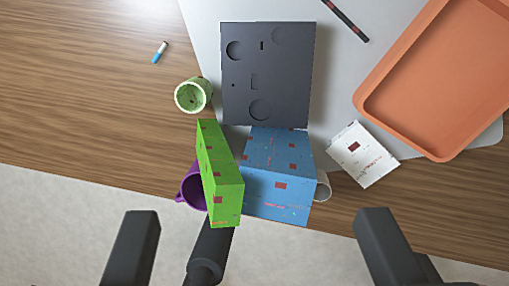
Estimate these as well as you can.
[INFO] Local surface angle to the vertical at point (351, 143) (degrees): 90°
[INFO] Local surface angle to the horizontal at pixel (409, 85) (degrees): 0°
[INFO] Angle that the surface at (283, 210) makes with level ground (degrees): 0°
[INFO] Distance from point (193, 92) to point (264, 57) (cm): 16 centimeters
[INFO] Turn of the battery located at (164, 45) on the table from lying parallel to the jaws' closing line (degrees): 51°
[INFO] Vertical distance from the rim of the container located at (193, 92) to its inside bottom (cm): 5 centimeters
